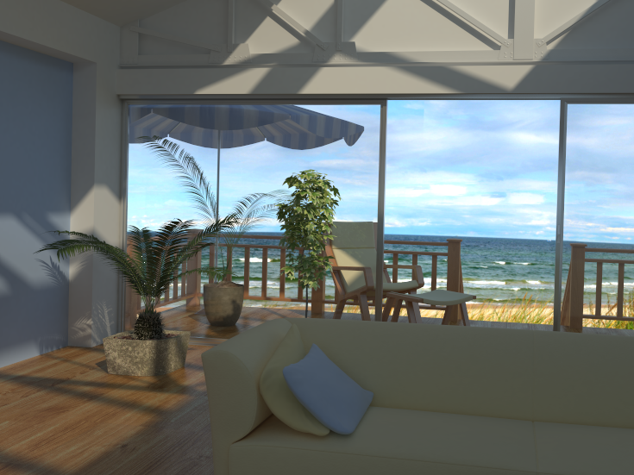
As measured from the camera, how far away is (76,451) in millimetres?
3649

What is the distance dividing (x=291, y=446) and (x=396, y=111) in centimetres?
985

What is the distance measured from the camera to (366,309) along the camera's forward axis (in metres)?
5.91

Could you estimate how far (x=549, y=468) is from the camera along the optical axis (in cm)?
255

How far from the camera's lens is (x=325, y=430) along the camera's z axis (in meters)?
2.77

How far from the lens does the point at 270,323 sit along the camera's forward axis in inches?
134

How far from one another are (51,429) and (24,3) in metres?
2.77

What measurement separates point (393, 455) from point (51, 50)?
408 cm

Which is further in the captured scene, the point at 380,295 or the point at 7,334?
the point at 380,295

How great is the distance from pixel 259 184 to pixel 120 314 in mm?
1600

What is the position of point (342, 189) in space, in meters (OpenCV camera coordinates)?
(0.20, -0.37, 5.91)

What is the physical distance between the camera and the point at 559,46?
17.8 ft

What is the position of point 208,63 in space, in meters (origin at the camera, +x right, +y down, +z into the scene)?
(-0.86, -1.38, 6.06)

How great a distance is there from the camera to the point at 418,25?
5680mm

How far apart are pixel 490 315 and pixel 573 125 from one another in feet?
23.2

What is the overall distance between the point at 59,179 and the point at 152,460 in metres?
2.99

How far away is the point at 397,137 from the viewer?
12.1 m

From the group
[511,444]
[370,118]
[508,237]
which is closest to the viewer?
[511,444]

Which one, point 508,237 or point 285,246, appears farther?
point 508,237

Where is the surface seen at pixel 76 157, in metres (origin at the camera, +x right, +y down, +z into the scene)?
(-1.86, -0.62, 5.99)

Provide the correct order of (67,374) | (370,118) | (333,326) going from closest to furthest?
(333,326) < (67,374) < (370,118)

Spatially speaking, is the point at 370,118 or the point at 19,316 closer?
the point at 19,316

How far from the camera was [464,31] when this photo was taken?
18.4ft
